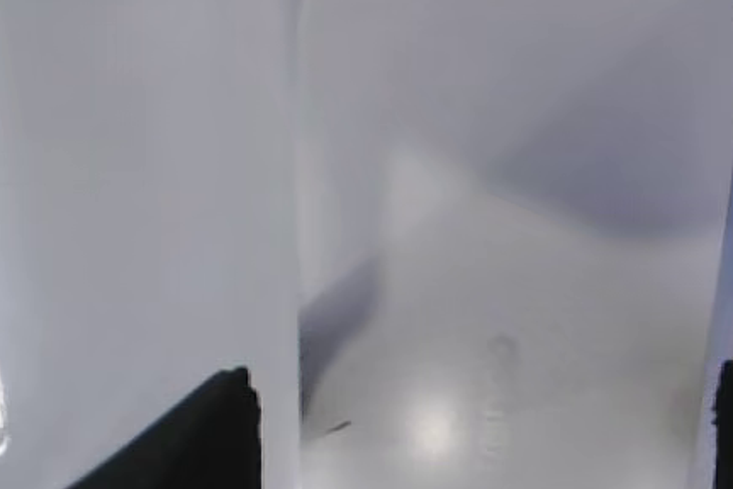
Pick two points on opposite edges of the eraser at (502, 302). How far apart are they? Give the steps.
Physical span ≈ 6.0 cm
Endpoints: (313, 302), (711, 302)
Apparent span = 711 - 313 = 398 px
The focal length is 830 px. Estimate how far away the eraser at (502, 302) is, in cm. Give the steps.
Depth = focal length * physical span / apparent span = 830 * 6.0 / 398 = 12.5 cm
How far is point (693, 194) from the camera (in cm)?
12.1
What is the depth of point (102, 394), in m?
0.17
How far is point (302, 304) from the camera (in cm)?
12.7
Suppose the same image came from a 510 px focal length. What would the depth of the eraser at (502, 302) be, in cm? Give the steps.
Depth = focal length * physical span / apparent span = 510 * 6.0 / 398 = 7.7 cm
